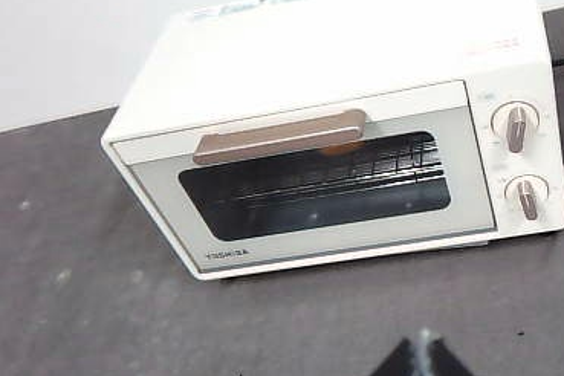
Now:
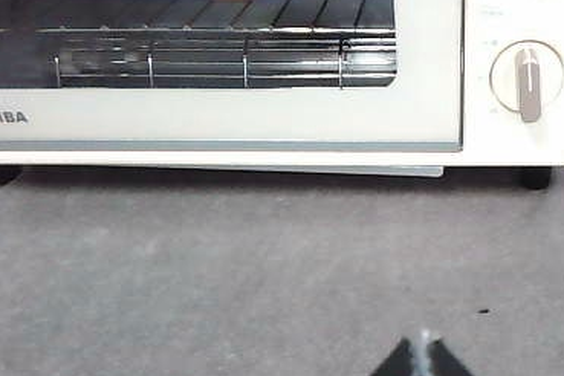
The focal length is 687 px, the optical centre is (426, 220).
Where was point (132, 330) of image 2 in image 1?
[339, 370]
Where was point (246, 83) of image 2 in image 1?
[365, 217]
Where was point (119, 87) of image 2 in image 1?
[296, 231]
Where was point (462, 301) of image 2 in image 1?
[507, 328]
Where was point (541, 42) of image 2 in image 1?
[531, 174]
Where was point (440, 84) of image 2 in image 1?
[477, 201]
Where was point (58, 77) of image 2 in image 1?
[261, 230]
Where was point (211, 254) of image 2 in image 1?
[365, 315]
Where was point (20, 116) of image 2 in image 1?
[244, 251]
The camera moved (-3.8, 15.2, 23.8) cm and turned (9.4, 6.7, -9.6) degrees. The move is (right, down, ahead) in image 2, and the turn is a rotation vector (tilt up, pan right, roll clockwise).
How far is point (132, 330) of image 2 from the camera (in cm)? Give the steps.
In image 1: (339, 370)
Lens distortion: small
With the camera's turn undone = (339, 370) rotated by (-9.4, -6.7, 9.6) degrees = (214, 473)
Parallax in y = 473 − 330 = 143 px
Pixels from centre = 473 − 220 = 253 px
Depth = (focal length × move down − pixels from centre × move ahead) ÷ parallax = (687 × 15.2 − 253 × 23.8) ÷ 143 = (10442.4 − 6021.4) ÷ 143 = 4421 ÷ 143 = 30.9 cm
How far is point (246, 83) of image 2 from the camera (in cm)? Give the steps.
In image 1: (365, 217)
Lens distortion: small
With the camera's turn undone = (365, 217) rotated by (-9.4, -6.7, 9.6) degrees = (274, 314)
Parallax in y = 314 − 83 = 231 px
Pixels from centre = 314 − 220 = 94 px
Depth = (focal length × move down − pixels from centre × move ahead) ÷ parallax = (687 × 15.2 − 94 × 23.8) ÷ 231 = (10442.4 − 2237.2) ÷ 231 = 8205.2 ÷ 231 = 35.5 cm
